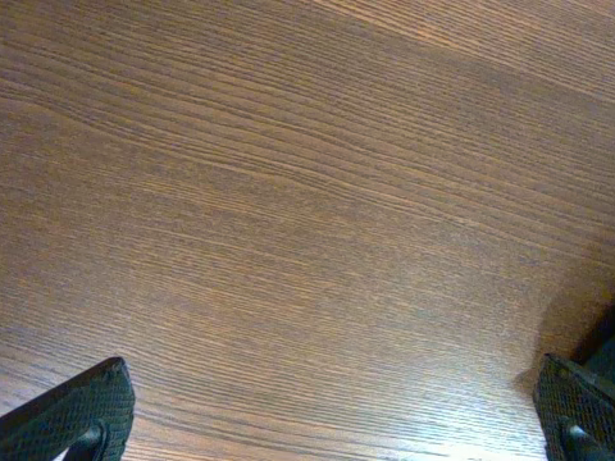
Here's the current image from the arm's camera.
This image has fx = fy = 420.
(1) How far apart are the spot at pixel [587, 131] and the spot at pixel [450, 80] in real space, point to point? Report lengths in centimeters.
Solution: 9.8 centimeters
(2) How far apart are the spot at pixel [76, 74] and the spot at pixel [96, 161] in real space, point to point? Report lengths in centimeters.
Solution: 5.0 centimeters
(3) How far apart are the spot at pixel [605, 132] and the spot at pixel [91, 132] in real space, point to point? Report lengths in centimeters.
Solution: 31.8 centimeters
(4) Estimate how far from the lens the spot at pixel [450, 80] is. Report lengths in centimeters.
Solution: 25.1 centimeters
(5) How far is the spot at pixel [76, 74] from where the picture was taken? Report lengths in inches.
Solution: 9.5 inches
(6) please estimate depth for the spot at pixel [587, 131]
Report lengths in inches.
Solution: 10.1 inches
